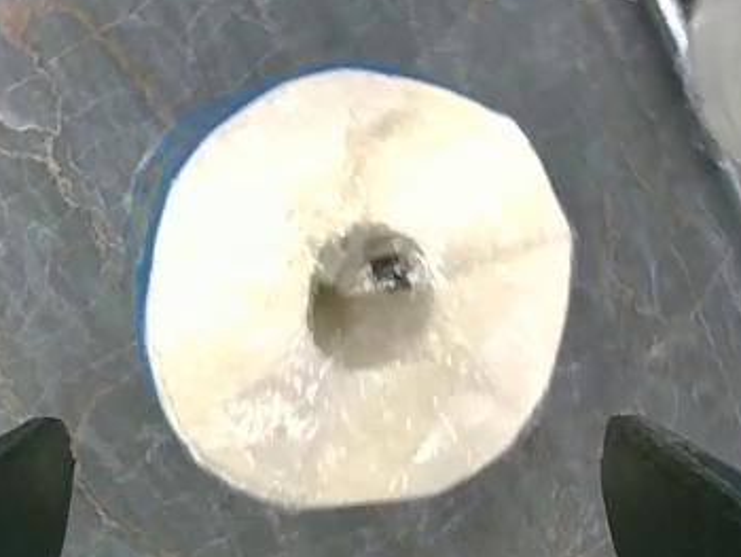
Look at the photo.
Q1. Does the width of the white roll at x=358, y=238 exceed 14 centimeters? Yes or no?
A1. no

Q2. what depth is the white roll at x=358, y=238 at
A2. approximately 21.9 centimeters

